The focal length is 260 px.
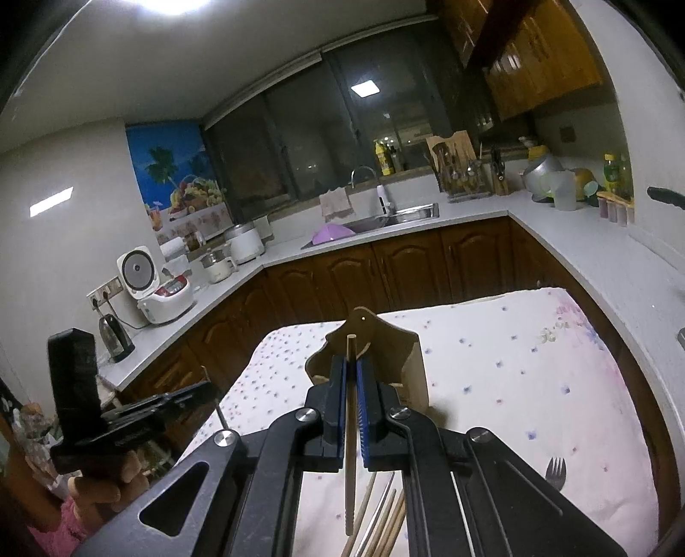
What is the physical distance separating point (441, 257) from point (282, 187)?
150.3 cm

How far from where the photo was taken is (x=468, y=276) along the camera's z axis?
1.24 metres

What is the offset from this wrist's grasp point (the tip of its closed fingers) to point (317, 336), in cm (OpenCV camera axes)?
(-8.0, 7.4, 54.7)

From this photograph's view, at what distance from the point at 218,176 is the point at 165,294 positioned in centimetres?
158.1

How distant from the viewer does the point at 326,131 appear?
175.8cm

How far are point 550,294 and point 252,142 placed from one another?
2389 mm

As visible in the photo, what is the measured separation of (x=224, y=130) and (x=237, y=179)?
1.756 feet

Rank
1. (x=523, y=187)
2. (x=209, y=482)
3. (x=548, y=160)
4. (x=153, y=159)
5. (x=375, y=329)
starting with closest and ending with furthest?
(x=209, y=482)
(x=375, y=329)
(x=548, y=160)
(x=523, y=187)
(x=153, y=159)

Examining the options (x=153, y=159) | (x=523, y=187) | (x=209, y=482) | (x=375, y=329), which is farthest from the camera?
(x=153, y=159)

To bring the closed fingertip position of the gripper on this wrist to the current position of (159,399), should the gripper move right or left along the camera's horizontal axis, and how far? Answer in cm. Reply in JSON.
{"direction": "left", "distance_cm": 18.7}

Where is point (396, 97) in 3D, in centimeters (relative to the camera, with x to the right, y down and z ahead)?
(34.6, -140.6, 148.8)

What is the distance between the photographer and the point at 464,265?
4.016 ft

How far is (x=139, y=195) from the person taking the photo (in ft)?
4.15

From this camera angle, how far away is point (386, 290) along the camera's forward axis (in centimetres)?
142.8

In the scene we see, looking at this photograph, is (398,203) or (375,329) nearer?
(375,329)

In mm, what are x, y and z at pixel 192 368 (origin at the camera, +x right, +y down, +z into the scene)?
(-722, 346, 1032)

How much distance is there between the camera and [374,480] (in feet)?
0.94

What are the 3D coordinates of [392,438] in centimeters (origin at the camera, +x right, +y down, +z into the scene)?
(1.4, 4.5, 7.2)

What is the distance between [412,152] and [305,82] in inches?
41.69

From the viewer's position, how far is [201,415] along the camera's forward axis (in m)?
1.02

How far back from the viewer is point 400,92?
4.786 ft

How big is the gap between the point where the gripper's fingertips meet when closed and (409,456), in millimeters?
69

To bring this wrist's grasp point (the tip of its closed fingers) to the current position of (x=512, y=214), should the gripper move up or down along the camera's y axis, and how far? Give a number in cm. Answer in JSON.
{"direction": "up", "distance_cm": 38.5}

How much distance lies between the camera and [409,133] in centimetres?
157.9

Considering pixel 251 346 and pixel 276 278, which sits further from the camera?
pixel 276 278

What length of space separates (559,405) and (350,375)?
1.173 feet
